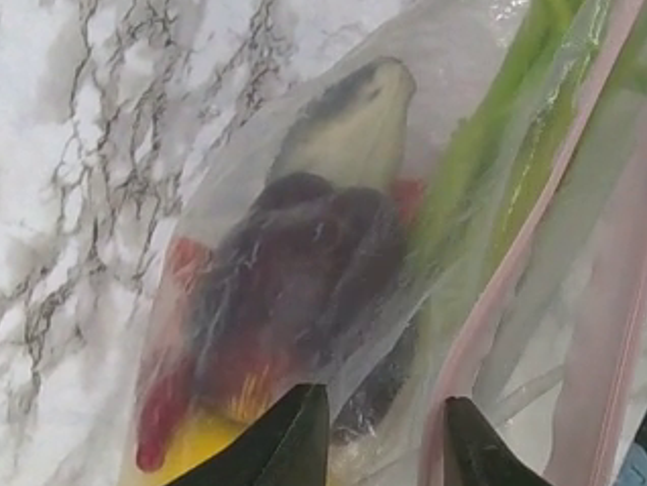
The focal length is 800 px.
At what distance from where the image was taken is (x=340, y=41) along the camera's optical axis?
1.413 feet

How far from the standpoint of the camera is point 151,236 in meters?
0.42

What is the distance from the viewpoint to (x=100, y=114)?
0.43 m

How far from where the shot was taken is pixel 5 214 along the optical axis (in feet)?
1.41

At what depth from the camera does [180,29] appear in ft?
1.43

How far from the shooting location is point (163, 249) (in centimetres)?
42.5

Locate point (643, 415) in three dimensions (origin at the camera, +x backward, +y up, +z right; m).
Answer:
(-0.403, -0.092, 0.170)

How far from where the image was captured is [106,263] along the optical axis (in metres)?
0.42

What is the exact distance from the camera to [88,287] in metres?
0.42

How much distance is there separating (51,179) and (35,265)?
4.5 cm

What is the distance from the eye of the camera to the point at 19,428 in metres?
0.42

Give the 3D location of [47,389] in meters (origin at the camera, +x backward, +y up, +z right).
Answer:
(-0.420, -0.076, -0.140)

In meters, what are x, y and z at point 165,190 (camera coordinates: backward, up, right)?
(-0.427, 0.027, -0.080)

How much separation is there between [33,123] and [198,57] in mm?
91
